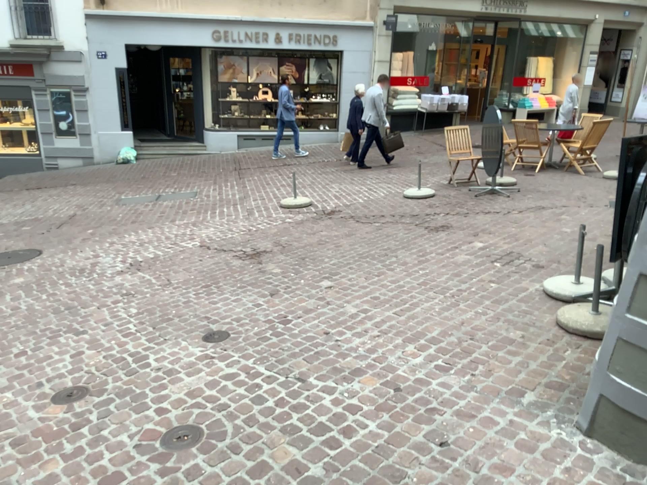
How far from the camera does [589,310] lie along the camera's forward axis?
11.3 feet

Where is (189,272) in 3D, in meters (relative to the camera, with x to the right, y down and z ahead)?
(-1.19, 0.28, 4.98)

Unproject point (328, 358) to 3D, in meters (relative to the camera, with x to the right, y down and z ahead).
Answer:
(0.06, 0.69, 3.20)

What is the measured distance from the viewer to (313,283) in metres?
4.50

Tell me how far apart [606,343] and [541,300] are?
5.53 feet

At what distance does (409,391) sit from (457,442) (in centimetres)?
47

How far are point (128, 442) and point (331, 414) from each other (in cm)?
97

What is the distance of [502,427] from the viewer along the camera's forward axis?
245 centimetres

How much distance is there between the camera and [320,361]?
3.18 m

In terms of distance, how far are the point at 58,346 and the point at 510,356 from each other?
9.61ft

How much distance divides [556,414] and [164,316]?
108 inches

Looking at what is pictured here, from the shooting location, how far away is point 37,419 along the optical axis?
278 centimetres

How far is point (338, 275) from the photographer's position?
4.65m

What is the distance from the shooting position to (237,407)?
2.77 m

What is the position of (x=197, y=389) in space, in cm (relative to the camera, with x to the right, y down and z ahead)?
(-67, 81, 296)

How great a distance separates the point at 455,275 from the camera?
4.50 metres

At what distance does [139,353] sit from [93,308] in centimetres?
110

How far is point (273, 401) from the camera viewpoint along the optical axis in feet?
9.15
